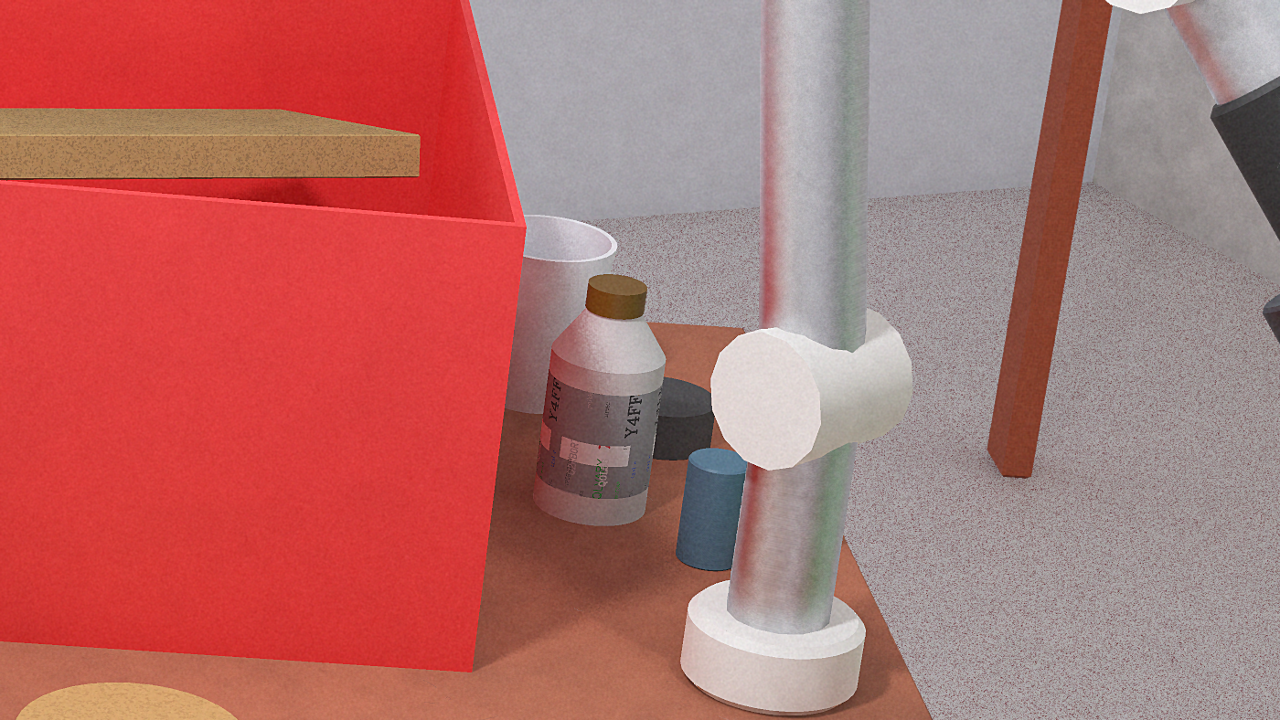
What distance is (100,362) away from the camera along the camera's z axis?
1.837 meters

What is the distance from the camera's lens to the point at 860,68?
1.844m

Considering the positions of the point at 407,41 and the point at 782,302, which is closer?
the point at 782,302

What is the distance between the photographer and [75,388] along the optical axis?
184.1 cm

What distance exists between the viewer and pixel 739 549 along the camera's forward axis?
1915 millimetres

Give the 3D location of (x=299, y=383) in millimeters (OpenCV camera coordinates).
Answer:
(-153, 10, 1852)

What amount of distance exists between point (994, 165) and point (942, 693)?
161.0 cm

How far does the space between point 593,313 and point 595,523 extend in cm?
10.8

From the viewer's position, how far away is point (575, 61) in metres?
5.046

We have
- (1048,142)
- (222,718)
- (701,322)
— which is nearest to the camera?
(222,718)

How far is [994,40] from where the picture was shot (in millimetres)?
5379

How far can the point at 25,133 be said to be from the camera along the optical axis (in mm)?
1917

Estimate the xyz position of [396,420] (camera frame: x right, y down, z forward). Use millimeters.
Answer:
(-110, 27, 1863)

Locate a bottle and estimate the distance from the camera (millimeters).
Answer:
(601,409), 2071 millimeters

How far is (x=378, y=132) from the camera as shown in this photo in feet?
6.600

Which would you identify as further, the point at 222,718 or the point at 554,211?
the point at 554,211

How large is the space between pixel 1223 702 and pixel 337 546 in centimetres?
227.5

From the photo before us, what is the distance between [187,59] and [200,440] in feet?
1.309
